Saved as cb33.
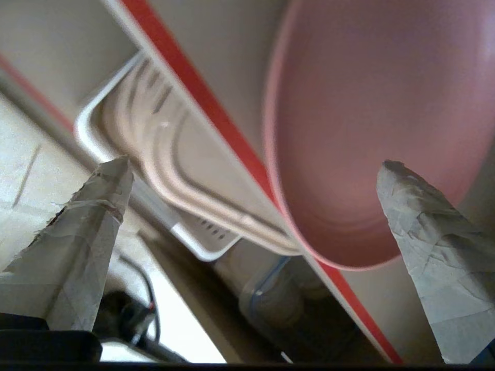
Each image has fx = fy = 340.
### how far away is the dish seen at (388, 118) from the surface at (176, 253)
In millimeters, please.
455

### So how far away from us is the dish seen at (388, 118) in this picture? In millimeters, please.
213

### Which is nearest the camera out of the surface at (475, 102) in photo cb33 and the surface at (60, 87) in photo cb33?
surface at (475, 102) in photo cb33

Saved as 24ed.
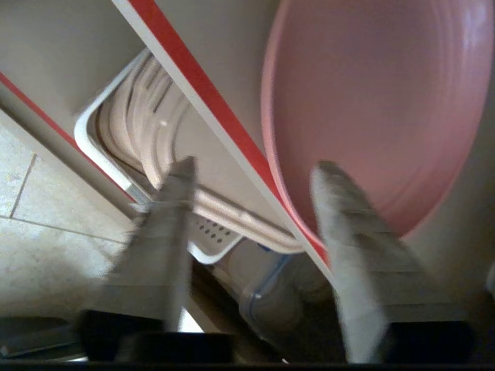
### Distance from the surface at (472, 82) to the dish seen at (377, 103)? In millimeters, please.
84

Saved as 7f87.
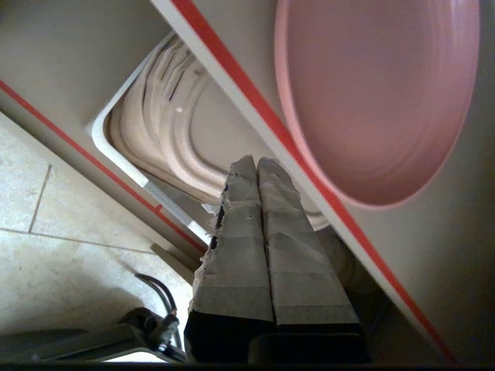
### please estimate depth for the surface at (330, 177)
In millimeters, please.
200

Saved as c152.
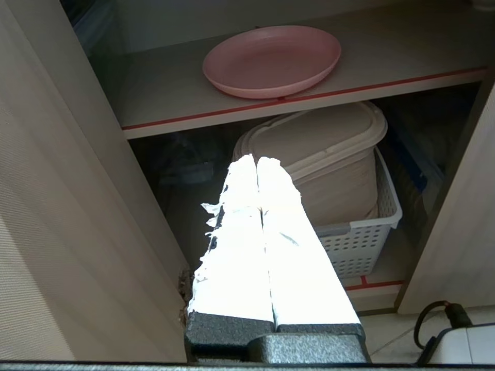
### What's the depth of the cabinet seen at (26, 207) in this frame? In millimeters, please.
247

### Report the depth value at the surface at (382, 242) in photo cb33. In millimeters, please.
223

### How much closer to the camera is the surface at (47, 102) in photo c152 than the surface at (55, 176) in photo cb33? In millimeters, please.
270

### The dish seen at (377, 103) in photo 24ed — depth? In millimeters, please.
221

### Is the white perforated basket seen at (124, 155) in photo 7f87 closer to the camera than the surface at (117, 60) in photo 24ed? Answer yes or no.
yes

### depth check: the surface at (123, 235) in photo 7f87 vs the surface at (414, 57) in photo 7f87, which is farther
surface at (123, 235) in photo 7f87

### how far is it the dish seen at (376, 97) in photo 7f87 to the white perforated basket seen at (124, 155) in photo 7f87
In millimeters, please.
263

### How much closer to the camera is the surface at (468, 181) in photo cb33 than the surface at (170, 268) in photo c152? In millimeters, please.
306

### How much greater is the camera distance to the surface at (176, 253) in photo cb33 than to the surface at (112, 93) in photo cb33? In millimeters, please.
260

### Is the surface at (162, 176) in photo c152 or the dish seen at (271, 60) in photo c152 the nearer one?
dish seen at (271, 60) in photo c152

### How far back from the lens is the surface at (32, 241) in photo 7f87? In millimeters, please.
551

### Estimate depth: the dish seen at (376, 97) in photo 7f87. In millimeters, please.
238

